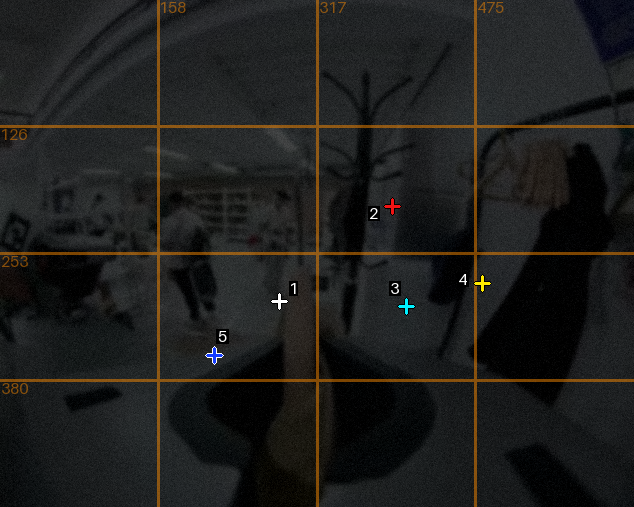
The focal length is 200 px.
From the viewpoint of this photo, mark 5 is 0.061 meters away.
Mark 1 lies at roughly 3.026 meters from the camera.
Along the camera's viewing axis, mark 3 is 0.930 meters out.
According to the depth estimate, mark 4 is 0.798 meters from the camera.
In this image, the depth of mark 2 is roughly 0.973 meters.
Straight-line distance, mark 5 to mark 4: 1.115 meters.
